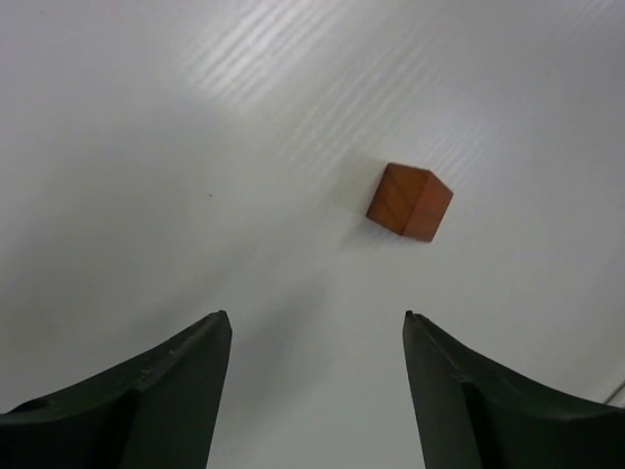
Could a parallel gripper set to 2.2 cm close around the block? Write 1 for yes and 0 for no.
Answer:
0
